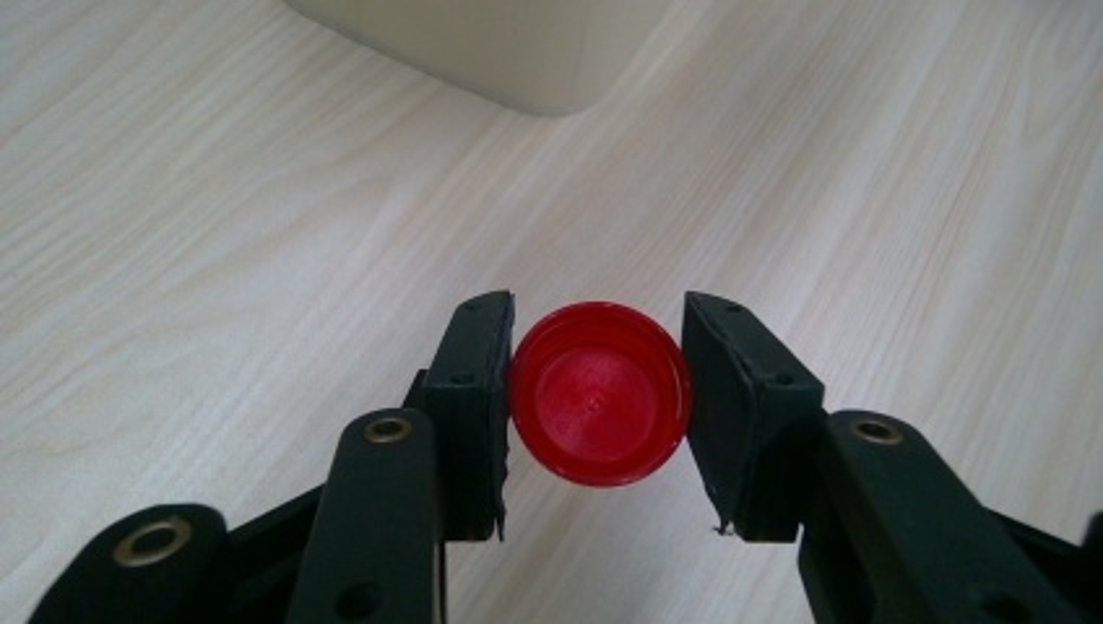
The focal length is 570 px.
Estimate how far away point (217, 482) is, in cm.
14.2
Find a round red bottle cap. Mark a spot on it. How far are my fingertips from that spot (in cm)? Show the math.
Where the fingertips would meet: pixel (599, 349), depth ≈ 11.4 cm
Round red bottle cap: pixel (599, 393), depth ≈ 9.3 cm
Ahead = object depth − fingertip depth = 9.3 − 11.4 = -2.1 cm
Right of the fingertips ≈ -0.2 cm
Down from the fingertips ≈ 0.6 cm
Distance = √(ahead² + right² + down²) = √((-2.1)² + (-0.2)² + 0.6²) = 2.2 cm
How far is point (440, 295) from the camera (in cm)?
16.8
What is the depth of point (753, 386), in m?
0.077
